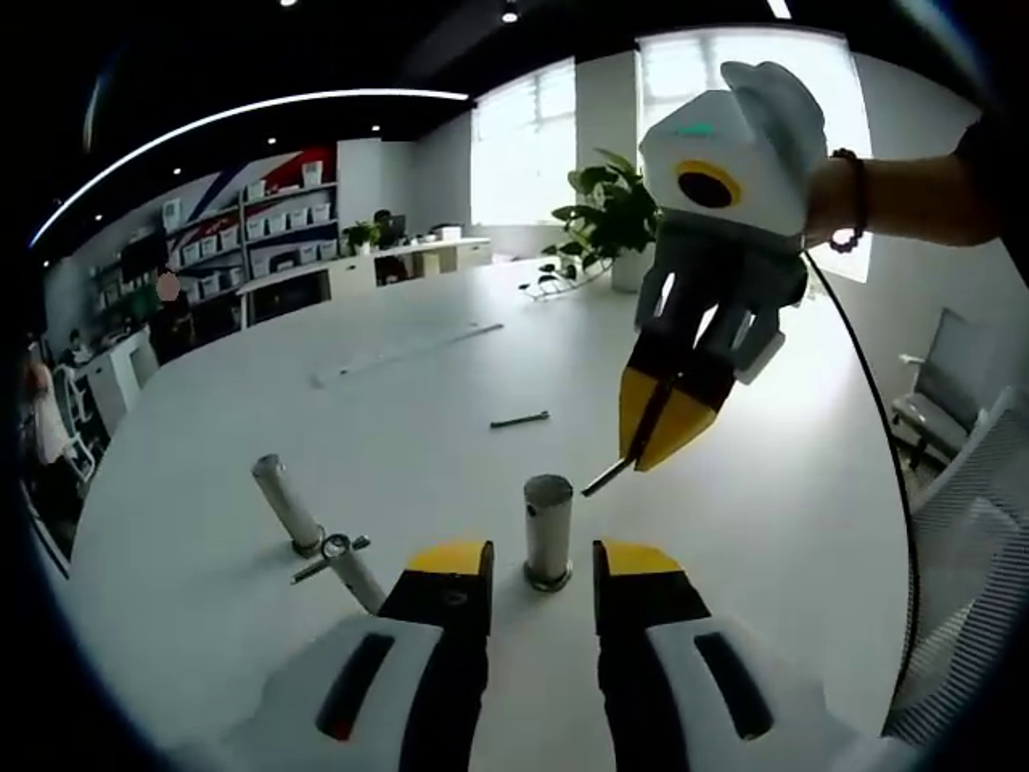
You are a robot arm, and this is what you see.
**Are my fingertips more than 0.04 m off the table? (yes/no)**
Yes.

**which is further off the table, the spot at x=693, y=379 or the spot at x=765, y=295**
spot at x=765, y=295

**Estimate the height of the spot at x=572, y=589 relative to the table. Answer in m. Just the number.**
0.000

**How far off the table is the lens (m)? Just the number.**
0.163

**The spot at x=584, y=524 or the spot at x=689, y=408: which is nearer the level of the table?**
spot at x=584, y=524

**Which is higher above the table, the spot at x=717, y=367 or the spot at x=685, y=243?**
spot at x=685, y=243

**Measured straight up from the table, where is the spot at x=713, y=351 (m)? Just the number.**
0.111

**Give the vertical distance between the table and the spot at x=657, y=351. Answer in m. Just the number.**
0.104

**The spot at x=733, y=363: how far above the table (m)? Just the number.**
0.109

